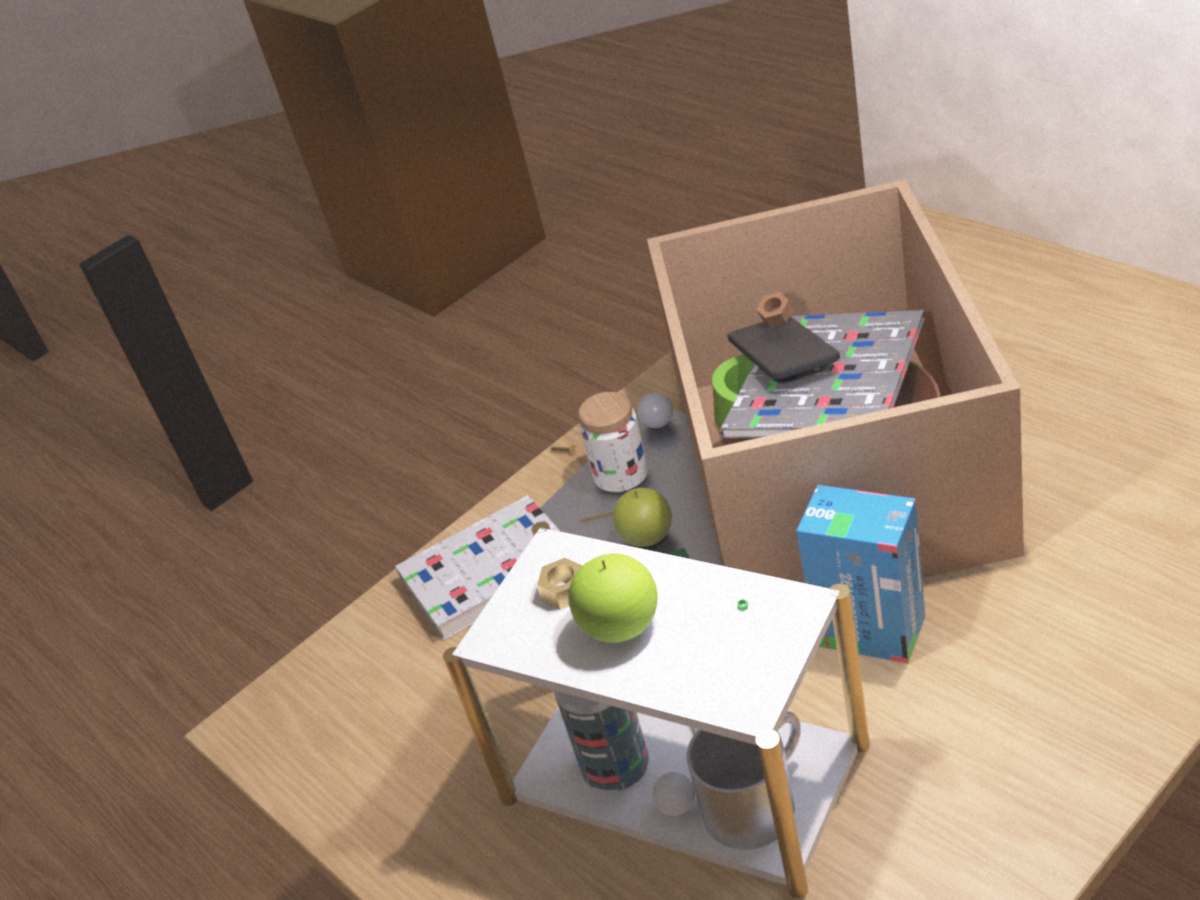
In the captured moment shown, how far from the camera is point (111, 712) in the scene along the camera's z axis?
253.1 cm

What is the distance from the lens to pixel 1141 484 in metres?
1.52

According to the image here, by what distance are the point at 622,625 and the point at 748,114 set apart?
272.2cm

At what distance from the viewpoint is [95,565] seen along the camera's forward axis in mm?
2848

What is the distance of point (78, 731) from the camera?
2512 mm

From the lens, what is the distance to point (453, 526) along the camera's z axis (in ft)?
5.56

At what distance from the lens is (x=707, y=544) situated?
158.7 centimetres

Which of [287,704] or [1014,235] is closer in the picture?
[287,704]

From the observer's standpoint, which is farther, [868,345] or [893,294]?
[893,294]

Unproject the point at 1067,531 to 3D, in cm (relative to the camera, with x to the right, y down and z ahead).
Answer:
(48.0, 8.4, 149.6)

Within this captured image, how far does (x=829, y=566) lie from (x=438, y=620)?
43.5cm

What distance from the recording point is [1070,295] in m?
1.79

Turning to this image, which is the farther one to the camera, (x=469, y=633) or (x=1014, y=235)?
(x=1014, y=235)

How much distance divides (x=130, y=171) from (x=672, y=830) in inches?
133.76

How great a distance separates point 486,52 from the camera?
122.46 inches

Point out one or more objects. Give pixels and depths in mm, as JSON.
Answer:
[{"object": "can", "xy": [604, 742], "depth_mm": 1298}, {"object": "mug", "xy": [733, 770], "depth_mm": 1330}]

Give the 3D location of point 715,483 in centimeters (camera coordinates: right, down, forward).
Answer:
(10.9, 3.2, 137.7)

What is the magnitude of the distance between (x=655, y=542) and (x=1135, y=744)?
0.53 m
